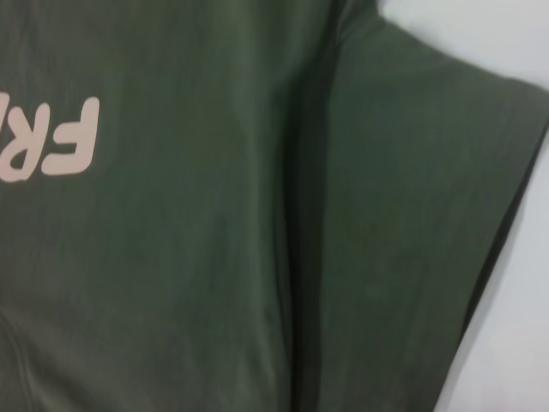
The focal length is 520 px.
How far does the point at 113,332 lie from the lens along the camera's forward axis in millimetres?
267

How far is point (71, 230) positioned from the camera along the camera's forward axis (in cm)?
29.3

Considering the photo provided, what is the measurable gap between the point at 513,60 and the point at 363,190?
0.085 meters

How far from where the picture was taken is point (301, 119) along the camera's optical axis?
0.255 m

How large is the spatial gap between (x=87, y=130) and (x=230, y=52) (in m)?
0.098

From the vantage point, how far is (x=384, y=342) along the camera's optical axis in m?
0.220

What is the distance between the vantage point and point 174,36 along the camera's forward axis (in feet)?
0.982

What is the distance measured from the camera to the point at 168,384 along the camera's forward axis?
24.8 centimetres

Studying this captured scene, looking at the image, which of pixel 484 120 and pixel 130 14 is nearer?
pixel 484 120

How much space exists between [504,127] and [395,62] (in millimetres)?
59

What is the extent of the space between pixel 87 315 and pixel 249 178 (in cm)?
11.3

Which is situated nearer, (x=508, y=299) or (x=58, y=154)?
(x=508, y=299)

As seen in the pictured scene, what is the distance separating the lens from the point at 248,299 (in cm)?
24.0

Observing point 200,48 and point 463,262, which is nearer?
point 463,262

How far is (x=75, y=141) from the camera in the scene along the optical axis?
1.009 feet

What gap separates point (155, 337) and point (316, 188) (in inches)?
4.24

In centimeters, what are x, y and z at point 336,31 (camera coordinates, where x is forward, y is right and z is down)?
(25.9, 2.8, -8.8)

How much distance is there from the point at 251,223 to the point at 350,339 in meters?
0.070

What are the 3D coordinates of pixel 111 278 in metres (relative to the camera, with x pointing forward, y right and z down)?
(0.275, -0.089, 0.037)

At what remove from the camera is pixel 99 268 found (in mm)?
280

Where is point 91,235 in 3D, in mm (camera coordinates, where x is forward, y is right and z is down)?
(287, -103, 15)
